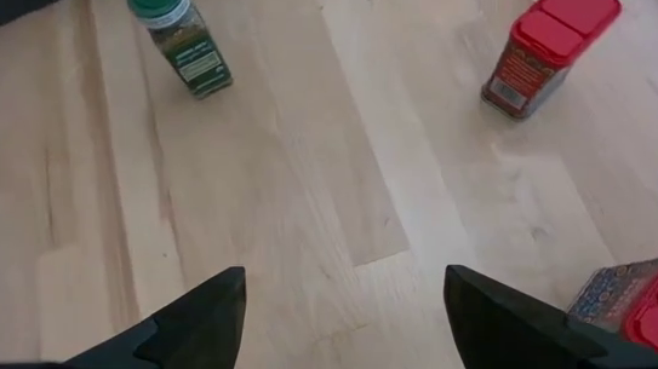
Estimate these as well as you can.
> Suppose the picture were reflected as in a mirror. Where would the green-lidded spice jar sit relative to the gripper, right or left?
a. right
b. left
a. right
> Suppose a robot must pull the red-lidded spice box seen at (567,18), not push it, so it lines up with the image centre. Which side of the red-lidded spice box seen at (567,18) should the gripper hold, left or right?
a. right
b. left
b. left
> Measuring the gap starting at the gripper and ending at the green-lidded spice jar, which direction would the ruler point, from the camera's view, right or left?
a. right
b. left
b. left
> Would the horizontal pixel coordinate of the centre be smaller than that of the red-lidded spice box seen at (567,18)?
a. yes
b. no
a. yes
